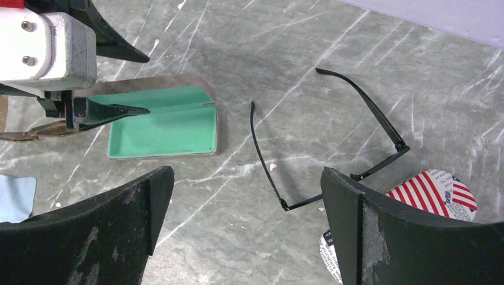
Input: Left/right offset of the light-blue cloth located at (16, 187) with respect to the end effector? A rough figure will do.
Output: 0.36 meters to the left.
Input: Along the line the hand is pointing, how far ahead of the fingertips does the light-blue cloth lie? A rough figure will do.
Output: 0.11 meters.
